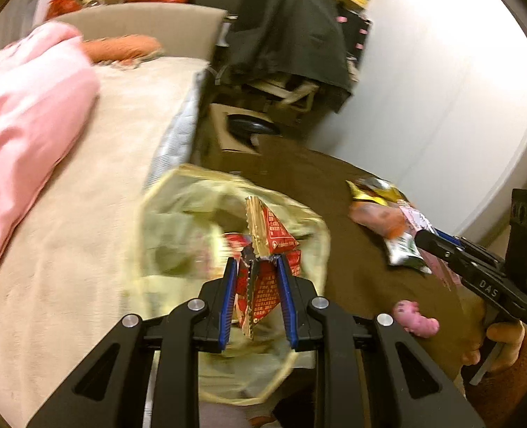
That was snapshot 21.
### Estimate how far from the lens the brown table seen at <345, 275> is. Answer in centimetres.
26.2 centimetres

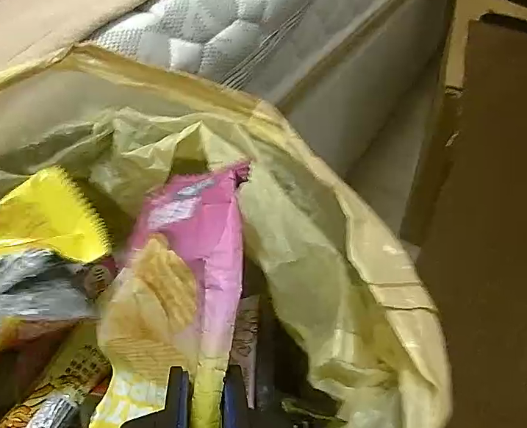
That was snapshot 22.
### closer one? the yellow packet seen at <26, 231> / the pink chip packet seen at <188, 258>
The pink chip packet

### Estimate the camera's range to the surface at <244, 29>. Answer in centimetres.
31.3 centimetres

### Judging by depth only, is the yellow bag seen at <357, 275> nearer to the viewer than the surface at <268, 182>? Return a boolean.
True

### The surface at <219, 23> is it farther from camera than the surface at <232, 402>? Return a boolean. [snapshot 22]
True

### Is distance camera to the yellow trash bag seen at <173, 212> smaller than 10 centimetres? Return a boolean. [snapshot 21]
False

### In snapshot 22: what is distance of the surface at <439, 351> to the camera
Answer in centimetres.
9.6 centimetres

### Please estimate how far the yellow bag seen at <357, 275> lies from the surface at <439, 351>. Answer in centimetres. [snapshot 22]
3.4 centimetres

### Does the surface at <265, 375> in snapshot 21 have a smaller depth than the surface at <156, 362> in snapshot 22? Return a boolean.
False

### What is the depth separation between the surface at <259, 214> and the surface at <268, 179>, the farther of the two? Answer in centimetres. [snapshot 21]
27.8 centimetres

